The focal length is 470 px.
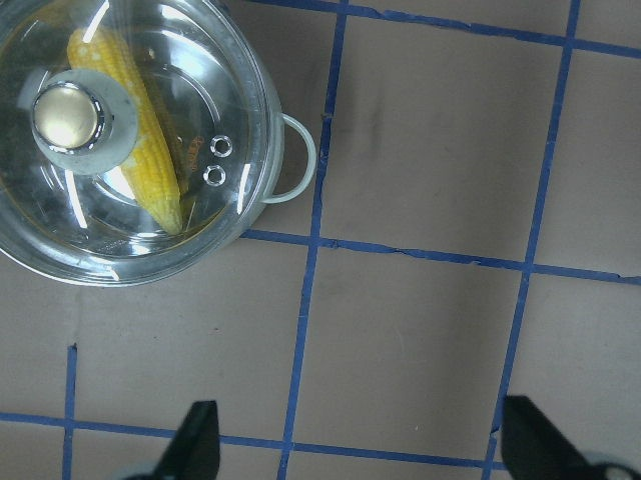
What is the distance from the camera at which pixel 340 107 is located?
1.565 feet

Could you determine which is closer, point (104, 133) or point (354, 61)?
point (104, 133)

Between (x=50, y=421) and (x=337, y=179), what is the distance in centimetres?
41.7

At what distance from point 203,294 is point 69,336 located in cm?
15.3

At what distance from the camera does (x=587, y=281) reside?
20.12 inches

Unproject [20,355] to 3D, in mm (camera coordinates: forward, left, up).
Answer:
(505, 329, -126)

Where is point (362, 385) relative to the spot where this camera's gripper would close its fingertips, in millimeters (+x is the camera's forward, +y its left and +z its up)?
(361, -32, -105)

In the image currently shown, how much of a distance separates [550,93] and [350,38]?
21.4cm

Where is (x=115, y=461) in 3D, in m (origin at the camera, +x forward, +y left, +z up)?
(0.526, 0.235, -0.252)

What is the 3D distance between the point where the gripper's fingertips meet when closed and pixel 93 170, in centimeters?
24.8

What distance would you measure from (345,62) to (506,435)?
1.338ft

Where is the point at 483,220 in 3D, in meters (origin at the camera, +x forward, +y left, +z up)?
(0.498, -0.172, 0.021)

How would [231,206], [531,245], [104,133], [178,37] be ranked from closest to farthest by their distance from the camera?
[104,133] → [231,206] → [178,37] → [531,245]

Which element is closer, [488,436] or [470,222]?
[470,222]

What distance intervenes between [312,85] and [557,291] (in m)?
0.34

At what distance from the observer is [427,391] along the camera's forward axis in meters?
0.52

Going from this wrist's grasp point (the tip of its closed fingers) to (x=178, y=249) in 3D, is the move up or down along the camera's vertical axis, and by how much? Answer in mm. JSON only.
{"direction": "up", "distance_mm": 50}

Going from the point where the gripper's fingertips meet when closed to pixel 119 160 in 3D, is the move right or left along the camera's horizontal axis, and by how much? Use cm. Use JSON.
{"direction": "left", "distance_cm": 14.9}

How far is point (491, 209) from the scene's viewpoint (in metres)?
0.50

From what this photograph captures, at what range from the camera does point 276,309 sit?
50.6 centimetres

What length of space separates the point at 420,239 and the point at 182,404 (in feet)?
1.05

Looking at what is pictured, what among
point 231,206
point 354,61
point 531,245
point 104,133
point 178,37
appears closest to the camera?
point 104,133

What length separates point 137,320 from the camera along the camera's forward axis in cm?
50.3

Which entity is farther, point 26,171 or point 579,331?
point 579,331

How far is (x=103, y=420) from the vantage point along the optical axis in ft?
1.70

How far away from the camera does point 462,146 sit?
48.6cm

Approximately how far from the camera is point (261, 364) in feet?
1.69
